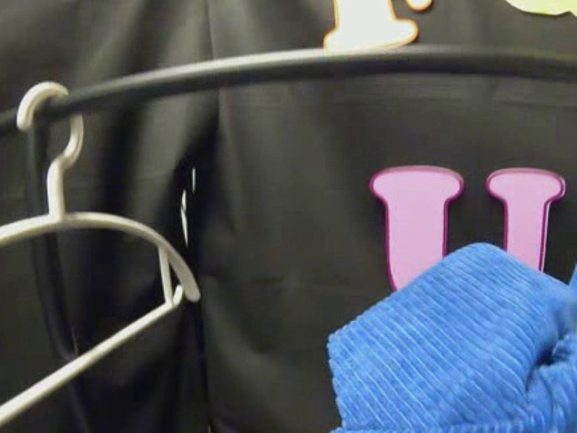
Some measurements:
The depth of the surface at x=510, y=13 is 0.595 metres.
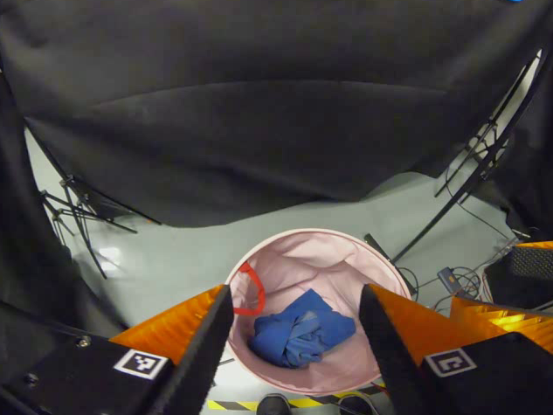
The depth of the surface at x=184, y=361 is 0.088 metres.
